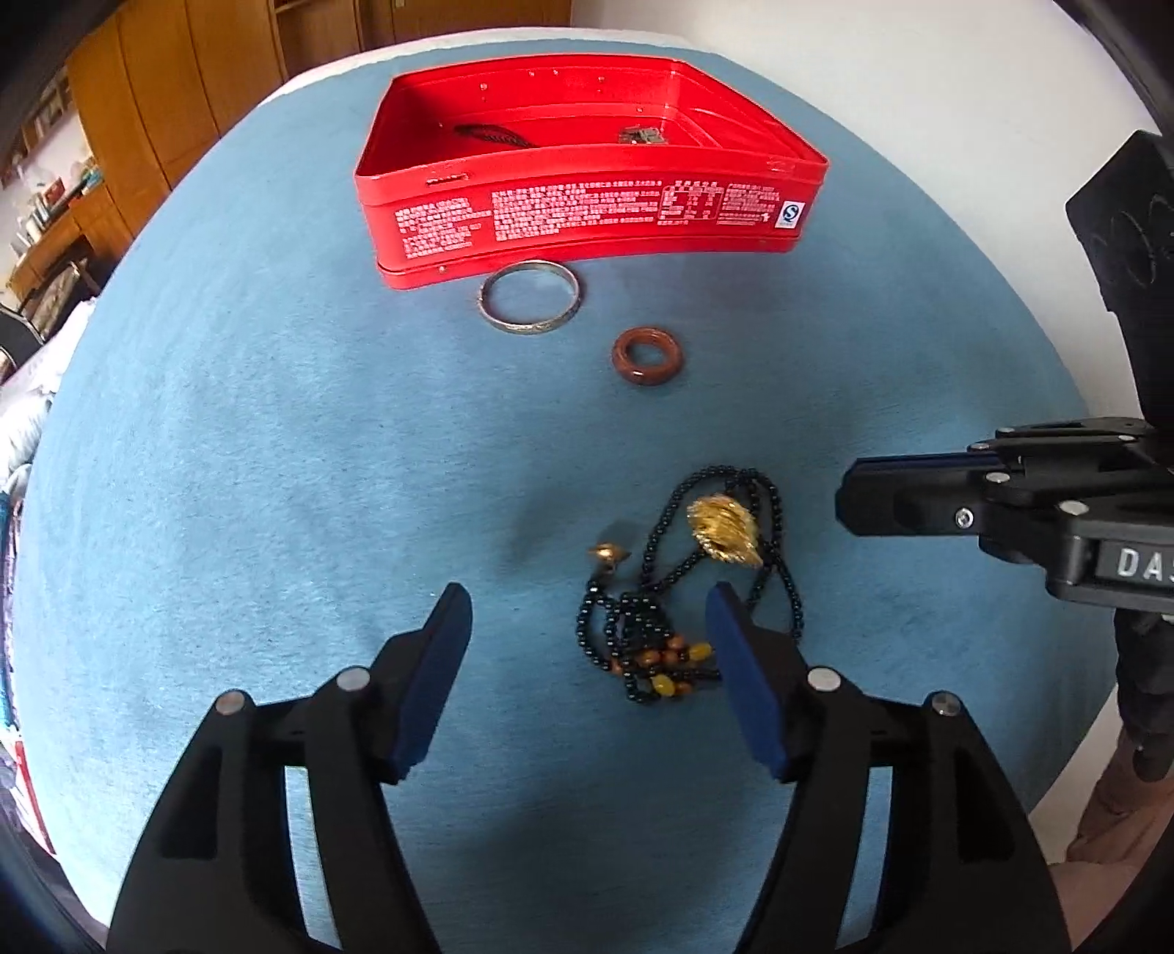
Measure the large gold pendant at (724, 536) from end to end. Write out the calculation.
True size ≈ 2.4 cm
Endpoints: (719, 493), (728, 562)
Size in pixels = √((728 - 719)² + (562 - 493)²) = 70 px
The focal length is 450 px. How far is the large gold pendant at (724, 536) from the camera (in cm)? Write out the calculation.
Depth = focal length × true size / size in pixels = 450 × 2.4 / 70 = 15.4 cm
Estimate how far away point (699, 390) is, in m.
0.18
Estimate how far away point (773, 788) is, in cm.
11.7
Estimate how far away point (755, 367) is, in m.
0.19
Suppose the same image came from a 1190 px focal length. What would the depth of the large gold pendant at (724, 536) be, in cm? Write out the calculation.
Depth = focal length × true size / size in pixels = 1190 × 2.4 / 70 = 40.8 cm
